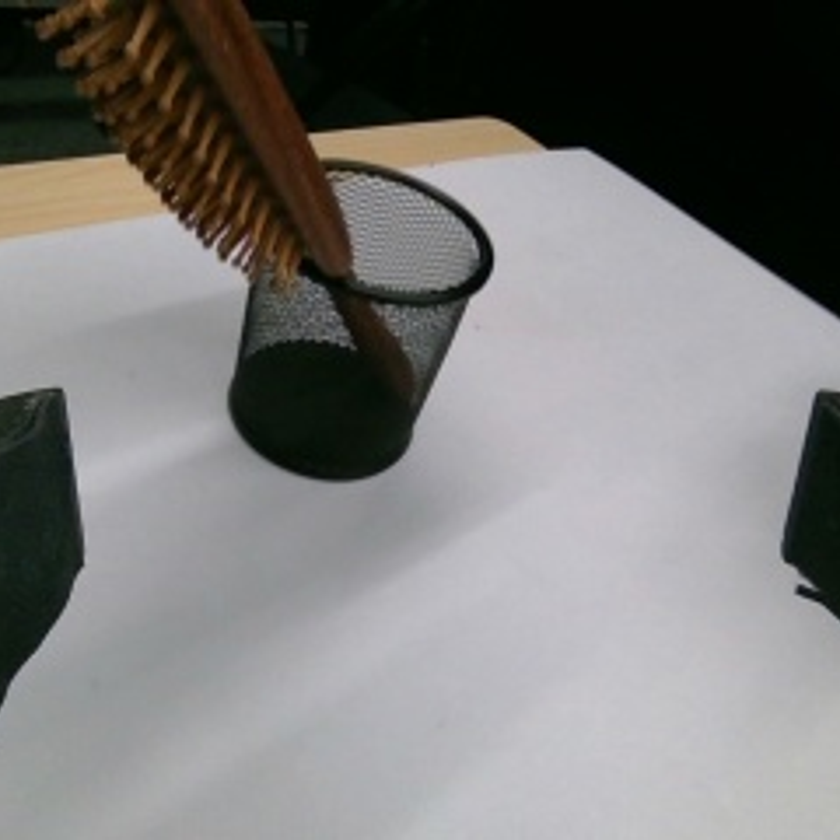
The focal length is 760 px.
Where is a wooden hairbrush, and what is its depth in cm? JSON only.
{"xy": [166, 57], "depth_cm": 17.2}
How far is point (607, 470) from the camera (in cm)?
36.8
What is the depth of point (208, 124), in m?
0.184
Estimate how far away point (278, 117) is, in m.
0.190
